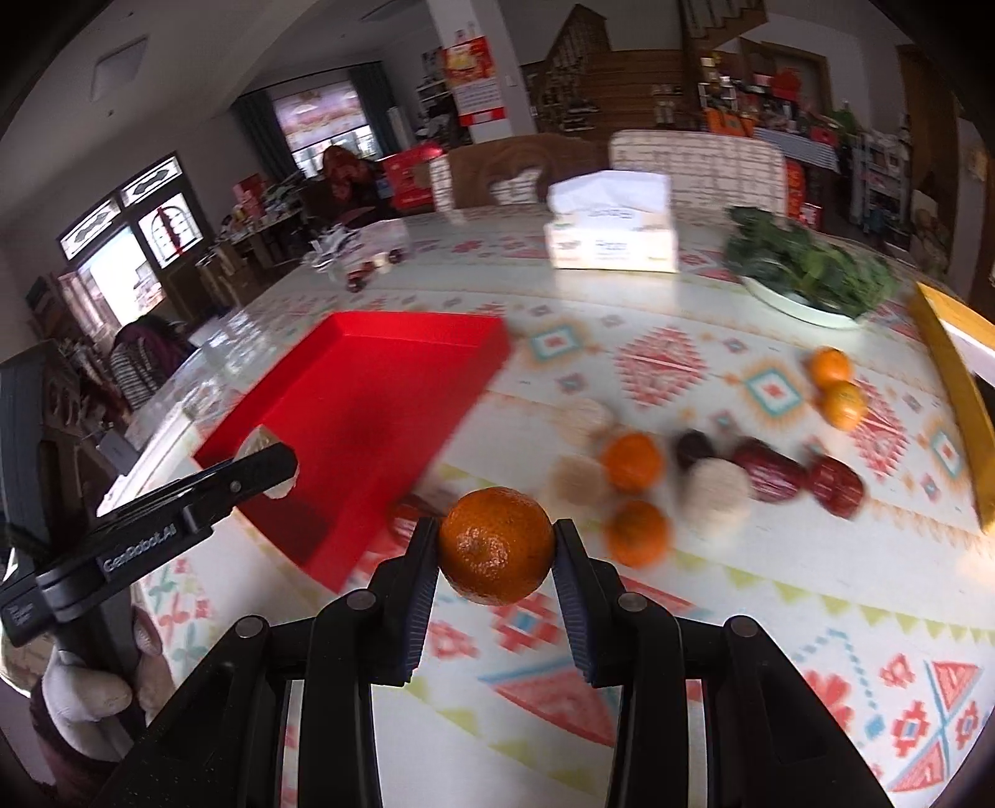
1. Does a 1.5 cm opening suffice to grasp the orange mandarin across its width?
No.
2. I want to know how far the red tray is from the camera.
31.6 cm.
3. What's the depth of the tissue box in this frame?
34.7 cm.
